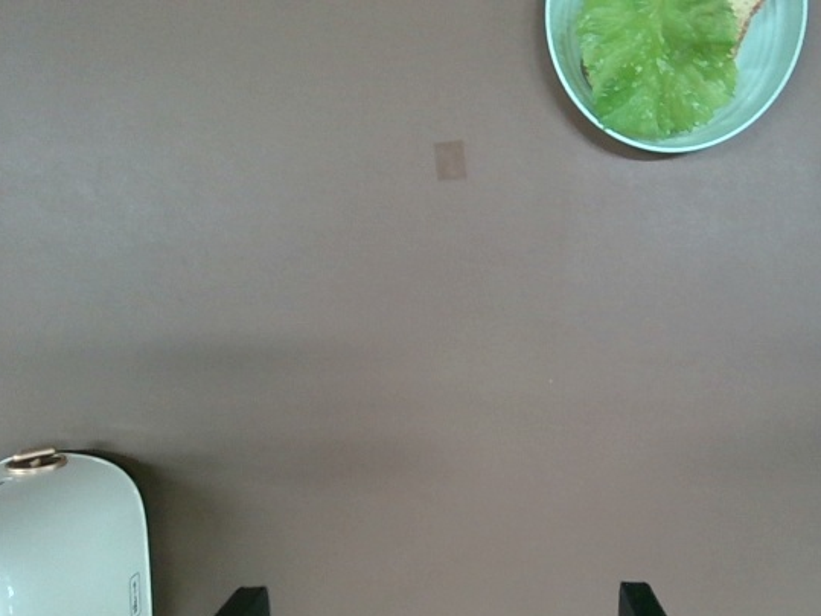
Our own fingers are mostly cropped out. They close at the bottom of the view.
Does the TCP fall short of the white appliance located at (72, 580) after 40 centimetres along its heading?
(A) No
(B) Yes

(A)

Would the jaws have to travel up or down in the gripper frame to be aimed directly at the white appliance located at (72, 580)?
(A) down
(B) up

(A)

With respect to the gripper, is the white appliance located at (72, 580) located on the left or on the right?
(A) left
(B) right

(A)

